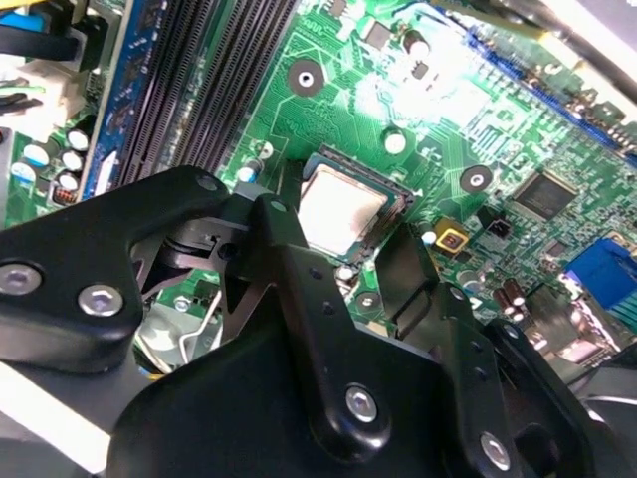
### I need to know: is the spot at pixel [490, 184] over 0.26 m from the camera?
nope

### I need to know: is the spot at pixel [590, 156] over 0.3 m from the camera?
nope

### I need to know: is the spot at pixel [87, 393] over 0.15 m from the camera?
nope

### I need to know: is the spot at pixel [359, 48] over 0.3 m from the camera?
nope

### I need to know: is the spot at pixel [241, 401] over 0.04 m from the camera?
yep

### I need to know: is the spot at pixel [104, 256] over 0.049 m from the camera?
yep

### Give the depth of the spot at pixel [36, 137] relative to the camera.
0.114 m

